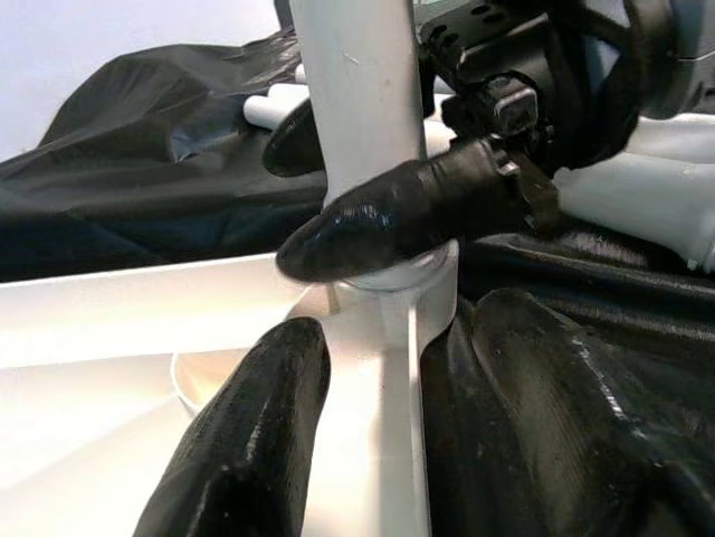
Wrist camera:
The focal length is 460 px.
Tell me which of point (44, 176) and point (123, 109) sits nearer to the lens. Use a full sentence. In the depth comparison of point (44, 176) and point (123, 109), the closer one is point (44, 176).
Tell me which of point (570, 455) and point (392, 241) sits nearer to the lens. Use a full sentence. In the depth comparison of point (570, 455) and point (392, 241), the closer one is point (570, 455).
Tell me which of point (654, 289) and point (365, 204) sits nearer to the lens. Use a full sentence. In the depth comparison of point (654, 289) and point (365, 204), the closer one is point (365, 204).
Depth estimate for point (187, 257), please. Report lengths in millimeters. Use a full sentence. Seen from the camera, point (187, 257) lies at a depth of 256 mm.
For the log: distance between point (44, 176) and point (187, 257) in millimeters? Use a full sentence. The Euclidean distance from point (44, 176) to point (187, 257) measures 164 mm.
